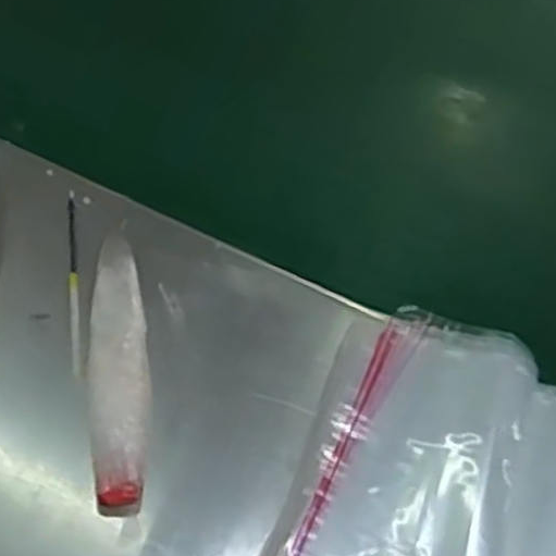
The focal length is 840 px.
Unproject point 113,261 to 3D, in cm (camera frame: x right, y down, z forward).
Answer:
(-9.7, -1.0, 48.8)

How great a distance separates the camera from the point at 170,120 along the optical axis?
92.3cm

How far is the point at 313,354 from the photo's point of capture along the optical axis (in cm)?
47.6

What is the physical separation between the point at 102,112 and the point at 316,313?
51.9 cm

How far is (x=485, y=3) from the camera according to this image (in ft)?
2.741

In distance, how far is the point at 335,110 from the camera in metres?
0.896

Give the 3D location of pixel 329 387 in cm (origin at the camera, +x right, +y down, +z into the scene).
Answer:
(2.6, 6.0, 46.2)

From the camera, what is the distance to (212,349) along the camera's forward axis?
469mm

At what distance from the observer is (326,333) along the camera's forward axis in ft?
1.598

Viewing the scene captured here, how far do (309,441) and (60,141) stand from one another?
1.975 feet

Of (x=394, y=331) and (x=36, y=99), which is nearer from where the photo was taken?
(x=394, y=331)

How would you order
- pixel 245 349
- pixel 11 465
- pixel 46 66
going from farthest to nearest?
pixel 46 66 → pixel 245 349 → pixel 11 465

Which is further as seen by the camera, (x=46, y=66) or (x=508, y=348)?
(x=46, y=66)

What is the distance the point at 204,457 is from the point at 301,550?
0.221ft

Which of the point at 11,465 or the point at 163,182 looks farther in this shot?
the point at 163,182

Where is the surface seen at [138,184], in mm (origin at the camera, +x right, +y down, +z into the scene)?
(-156, -103, 931)

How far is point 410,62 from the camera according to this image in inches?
34.24

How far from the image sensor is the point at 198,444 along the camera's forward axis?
433 millimetres

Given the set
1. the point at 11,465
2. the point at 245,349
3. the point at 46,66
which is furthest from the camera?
the point at 46,66

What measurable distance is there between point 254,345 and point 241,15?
51.7 centimetres

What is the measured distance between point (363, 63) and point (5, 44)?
0.382 meters

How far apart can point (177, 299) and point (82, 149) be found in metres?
0.493

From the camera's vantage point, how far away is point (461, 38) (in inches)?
33.38
